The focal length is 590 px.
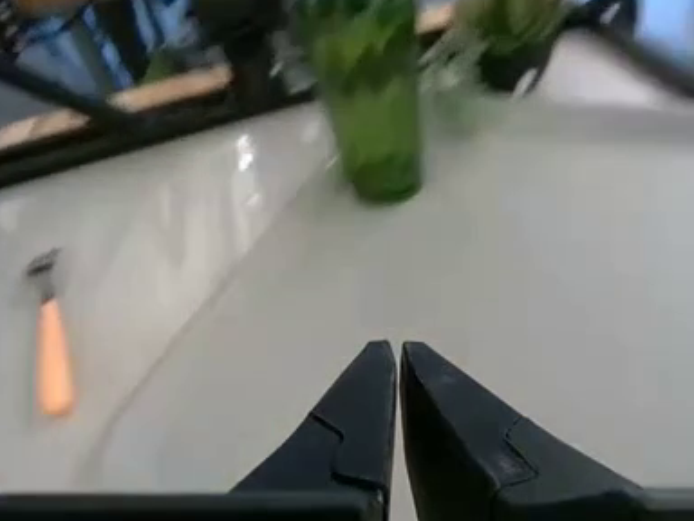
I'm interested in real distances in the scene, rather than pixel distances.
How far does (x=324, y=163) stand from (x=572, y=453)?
493mm

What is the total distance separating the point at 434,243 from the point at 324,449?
1.225 feet

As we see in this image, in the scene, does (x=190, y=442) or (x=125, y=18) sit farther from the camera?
(x=125, y=18)

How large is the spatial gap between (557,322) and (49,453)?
1.056 ft

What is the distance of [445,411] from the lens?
0.076 metres

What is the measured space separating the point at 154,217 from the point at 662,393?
42.4 cm

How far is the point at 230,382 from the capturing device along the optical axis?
369mm

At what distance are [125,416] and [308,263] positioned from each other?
164 millimetres

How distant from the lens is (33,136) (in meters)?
0.688

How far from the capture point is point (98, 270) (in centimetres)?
49.2

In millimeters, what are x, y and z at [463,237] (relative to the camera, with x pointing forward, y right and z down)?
(430, 85, -16)

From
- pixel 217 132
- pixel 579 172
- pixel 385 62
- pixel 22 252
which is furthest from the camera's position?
pixel 217 132

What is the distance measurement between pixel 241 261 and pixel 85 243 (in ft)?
0.560

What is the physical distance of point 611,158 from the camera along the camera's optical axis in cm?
46.3

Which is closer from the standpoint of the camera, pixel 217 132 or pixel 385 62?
pixel 385 62

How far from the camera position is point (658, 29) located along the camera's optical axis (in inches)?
91.66

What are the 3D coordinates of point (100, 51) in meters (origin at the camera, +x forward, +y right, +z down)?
(1.547, -0.648, -0.548)

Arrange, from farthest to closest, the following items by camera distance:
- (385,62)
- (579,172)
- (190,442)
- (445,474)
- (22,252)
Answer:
(22,252) → (579,172) → (385,62) → (190,442) → (445,474)

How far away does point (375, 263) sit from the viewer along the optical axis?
1.401 ft

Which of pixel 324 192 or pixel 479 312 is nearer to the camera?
pixel 479 312

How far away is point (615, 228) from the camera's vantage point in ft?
1.326

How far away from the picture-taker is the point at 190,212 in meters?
0.529

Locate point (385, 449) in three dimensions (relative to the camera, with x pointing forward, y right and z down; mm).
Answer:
(67, 4, 22)
